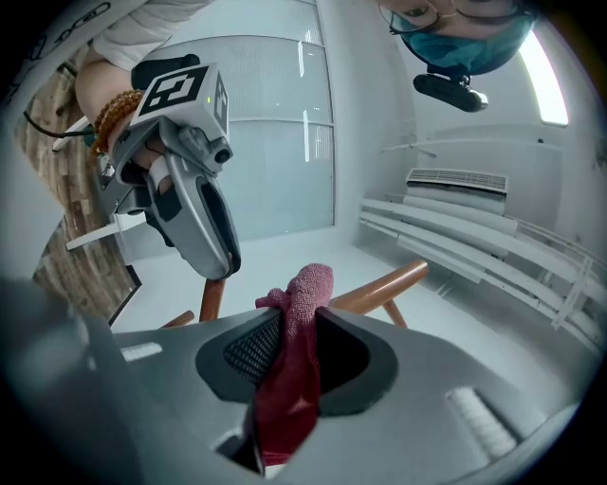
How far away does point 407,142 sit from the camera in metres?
1.484

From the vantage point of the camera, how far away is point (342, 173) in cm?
141.8

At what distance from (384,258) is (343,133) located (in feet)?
4.602

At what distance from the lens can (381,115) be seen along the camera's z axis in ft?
4.193

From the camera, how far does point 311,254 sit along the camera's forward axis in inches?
62.10

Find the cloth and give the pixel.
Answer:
[302,314]

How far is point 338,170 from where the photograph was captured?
1.387 meters

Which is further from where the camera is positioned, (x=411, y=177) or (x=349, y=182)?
(x=349, y=182)

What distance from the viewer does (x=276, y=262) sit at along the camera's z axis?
1429mm

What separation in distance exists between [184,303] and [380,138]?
260.2 cm

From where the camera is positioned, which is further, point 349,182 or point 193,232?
point 349,182

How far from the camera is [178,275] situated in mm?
1151

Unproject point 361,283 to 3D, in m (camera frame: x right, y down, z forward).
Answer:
(0.497, 0.362, 1.079)

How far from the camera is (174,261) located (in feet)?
3.664

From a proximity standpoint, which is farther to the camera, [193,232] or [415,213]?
[415,213]

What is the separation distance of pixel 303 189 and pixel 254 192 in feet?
1.532

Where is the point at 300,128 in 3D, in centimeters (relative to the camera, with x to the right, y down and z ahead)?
(-0.1, -105.6, 116.5)

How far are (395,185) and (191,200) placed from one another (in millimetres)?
2190
